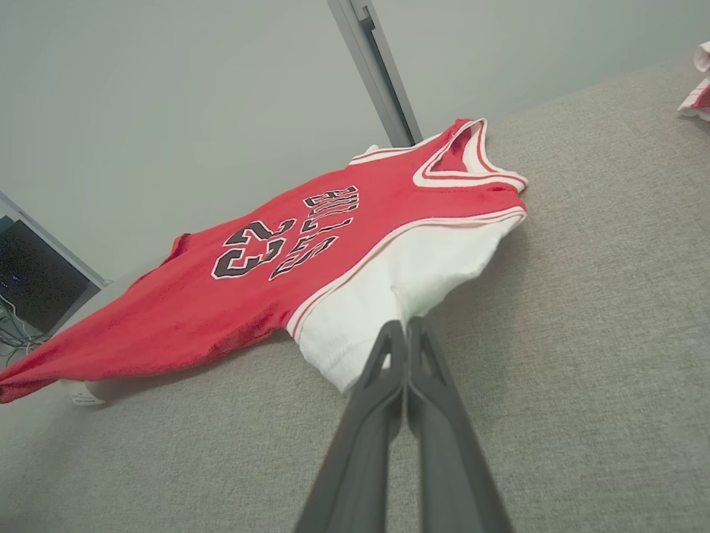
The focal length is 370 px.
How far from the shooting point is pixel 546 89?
642 mm

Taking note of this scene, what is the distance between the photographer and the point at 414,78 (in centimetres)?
68.4

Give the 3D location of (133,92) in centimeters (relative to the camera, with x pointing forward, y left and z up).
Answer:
(80.7, 44.8, 35.1)

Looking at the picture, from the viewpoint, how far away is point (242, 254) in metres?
0.365

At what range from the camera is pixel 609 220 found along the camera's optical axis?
19.9 cm

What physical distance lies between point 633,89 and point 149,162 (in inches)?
36.82

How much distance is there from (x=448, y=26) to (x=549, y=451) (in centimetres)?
68.9

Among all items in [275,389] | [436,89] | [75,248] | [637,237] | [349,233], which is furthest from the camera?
[75,248]

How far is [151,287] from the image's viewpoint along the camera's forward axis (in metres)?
0.362

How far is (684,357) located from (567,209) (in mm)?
119

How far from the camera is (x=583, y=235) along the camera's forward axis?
0.656 ft

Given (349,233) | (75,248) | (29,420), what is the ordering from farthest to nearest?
1. (75,248)
2. (29,420)
3. (349,233)

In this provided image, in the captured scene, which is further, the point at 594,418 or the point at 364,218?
the point at 364,218

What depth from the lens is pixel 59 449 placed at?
1.035 ft

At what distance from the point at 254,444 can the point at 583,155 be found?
301 mm

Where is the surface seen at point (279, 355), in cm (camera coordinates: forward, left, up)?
(25.3, 5.2, -6.1)

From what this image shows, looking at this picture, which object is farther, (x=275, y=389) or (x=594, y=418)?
(x=275, y=389)

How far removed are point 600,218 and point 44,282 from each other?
7.484ft

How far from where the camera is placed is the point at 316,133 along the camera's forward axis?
0.787 metres

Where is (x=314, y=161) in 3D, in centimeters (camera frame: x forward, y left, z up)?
(82.5, 8.7, 22.7)

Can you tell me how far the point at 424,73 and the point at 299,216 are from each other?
45.7 centimetres

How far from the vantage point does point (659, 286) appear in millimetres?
156

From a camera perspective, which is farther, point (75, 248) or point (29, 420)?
point (75, 248)
